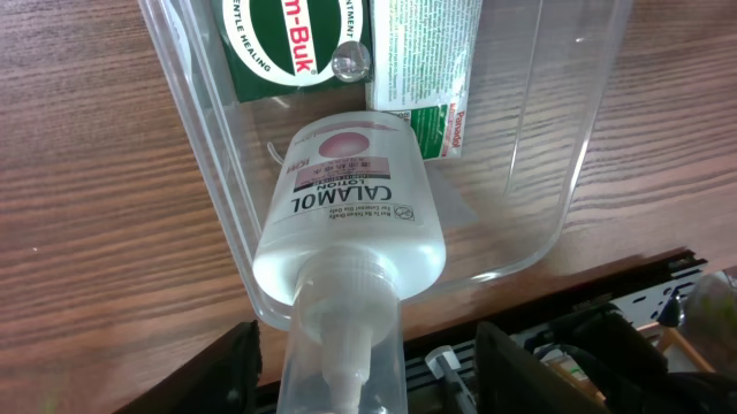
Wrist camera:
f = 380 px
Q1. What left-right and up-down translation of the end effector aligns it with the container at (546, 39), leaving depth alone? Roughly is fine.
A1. 11 cm right / 7 cm up

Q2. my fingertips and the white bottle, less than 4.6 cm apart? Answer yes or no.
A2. yes

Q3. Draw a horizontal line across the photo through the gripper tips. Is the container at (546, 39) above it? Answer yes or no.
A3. yes

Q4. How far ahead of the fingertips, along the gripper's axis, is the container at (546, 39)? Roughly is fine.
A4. about 17 cm

